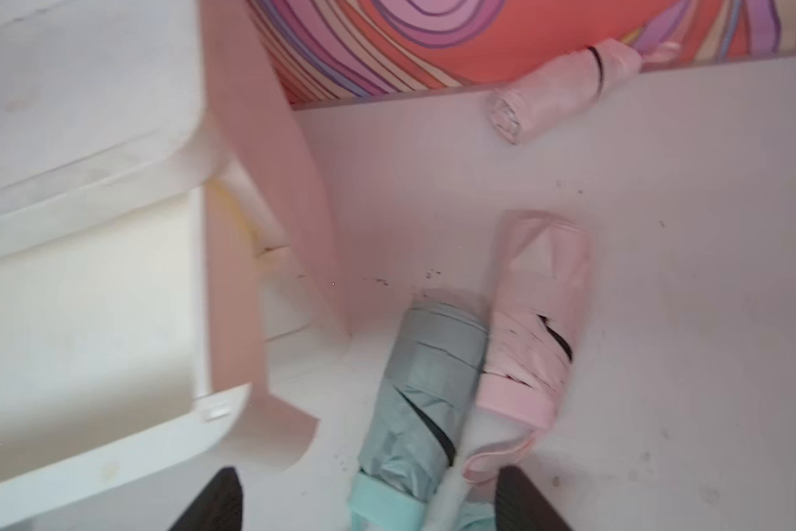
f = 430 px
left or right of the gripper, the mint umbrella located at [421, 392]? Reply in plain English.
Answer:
Right.
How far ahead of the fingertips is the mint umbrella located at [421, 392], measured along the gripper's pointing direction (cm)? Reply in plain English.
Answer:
About 17.7 cm along the axis.
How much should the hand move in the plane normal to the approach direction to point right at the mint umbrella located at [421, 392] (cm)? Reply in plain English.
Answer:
It's 3.5 cm right and 14.6 cm down in the gripper's frame.
